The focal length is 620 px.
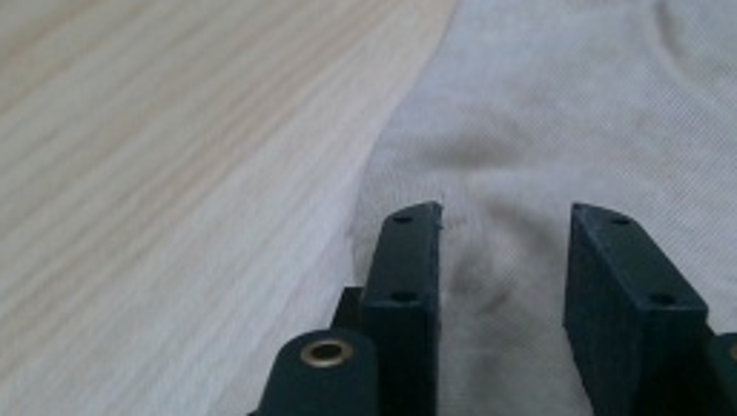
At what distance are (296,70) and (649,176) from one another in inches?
3.31

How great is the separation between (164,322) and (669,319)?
3.69 inches

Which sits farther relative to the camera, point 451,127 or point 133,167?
point 133,167

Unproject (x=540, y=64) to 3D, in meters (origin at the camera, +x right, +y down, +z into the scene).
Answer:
(0.036, -0.030, 0.127)

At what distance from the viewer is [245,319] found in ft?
0.400

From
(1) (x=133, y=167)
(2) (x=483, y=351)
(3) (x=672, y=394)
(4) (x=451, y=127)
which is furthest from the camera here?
(1) (x=133, y=167)

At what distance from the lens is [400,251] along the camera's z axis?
0.258ft

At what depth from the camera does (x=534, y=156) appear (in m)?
0.116

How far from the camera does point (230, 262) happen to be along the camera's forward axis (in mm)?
128

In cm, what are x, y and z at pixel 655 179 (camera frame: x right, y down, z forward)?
(5.3, -0.5, 11.0)

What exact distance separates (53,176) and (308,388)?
0.353 feet

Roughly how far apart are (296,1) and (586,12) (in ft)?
0.236

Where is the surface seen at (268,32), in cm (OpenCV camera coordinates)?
(-2.4, -4.3, 15.7)

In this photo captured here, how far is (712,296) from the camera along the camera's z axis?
0.319 ft

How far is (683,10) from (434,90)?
0.202 ft

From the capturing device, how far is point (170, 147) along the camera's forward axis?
0.144m

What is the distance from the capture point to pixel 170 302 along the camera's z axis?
4.95 inches

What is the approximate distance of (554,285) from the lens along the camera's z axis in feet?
0.330

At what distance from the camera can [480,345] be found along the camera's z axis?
0.097 m

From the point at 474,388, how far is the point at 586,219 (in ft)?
0.103

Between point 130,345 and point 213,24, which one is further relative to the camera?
point 213,24

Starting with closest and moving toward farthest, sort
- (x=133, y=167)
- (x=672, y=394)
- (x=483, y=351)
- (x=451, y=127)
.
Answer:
(x=672, y=394) → (x=483, y=351) → (x=451, y=127) → (x=133, y=167)

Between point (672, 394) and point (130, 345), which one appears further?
point (130, 345)
